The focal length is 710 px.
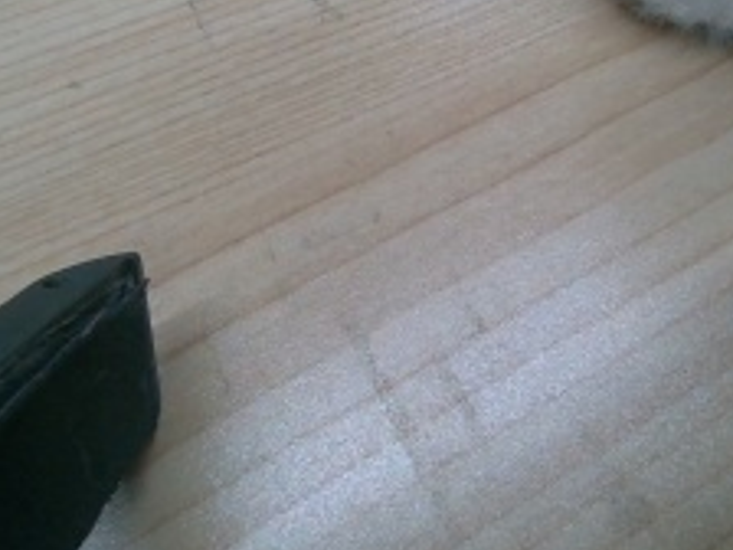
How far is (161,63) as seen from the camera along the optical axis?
125 millimetres

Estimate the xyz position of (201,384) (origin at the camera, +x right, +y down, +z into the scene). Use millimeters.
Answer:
(-23, 15, 103)

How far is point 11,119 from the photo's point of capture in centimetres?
12.3

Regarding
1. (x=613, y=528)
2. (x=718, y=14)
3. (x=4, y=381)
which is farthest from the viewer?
(x=718, y=14)

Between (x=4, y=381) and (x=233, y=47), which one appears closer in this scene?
(x=4, y=381)

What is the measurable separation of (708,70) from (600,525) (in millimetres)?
77

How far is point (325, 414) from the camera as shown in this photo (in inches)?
3.91

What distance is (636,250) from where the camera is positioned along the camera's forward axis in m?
0.105

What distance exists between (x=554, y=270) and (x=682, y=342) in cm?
2.1

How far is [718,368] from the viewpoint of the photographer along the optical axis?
9.7cm

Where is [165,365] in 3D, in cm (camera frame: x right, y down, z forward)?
(-2.8, 1.3, 10.4)

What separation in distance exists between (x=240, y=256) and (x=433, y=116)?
39 mm

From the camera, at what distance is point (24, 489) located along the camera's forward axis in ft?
0.217

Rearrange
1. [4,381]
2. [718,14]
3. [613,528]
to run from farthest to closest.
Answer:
[718,14] > [613,528] > [4,381]

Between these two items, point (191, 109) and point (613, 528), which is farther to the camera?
point (191, 109)

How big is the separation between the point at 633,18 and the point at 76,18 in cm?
10.0

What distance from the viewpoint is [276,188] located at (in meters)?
0.114

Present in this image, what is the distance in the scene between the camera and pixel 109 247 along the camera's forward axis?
0.368 feet

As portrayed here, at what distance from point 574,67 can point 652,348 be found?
51mm

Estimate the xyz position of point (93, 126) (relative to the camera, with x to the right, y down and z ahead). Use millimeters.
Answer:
(-45, -25, 121)

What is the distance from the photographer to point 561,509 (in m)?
0.092

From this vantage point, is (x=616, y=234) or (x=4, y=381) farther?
(x=616, y=234)

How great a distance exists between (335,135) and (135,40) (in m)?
0.042
